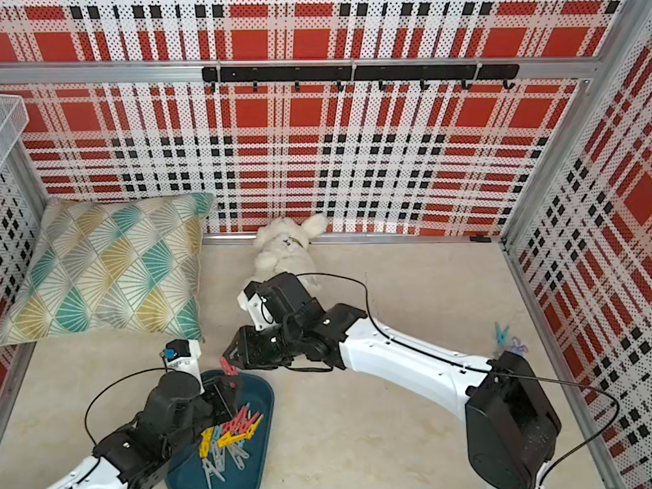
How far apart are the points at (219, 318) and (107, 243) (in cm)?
29.3
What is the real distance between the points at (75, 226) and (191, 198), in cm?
27.1
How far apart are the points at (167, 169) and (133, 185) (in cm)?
10.4
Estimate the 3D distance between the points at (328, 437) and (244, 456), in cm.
16.7
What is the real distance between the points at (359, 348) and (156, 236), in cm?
57.8
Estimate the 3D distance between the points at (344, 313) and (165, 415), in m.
0.27
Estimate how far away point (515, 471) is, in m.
0.48
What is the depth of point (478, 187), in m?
1.18
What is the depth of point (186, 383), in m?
0.64
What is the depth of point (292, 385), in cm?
98.0
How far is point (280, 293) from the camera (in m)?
0.68
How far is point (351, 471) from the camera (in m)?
0.87
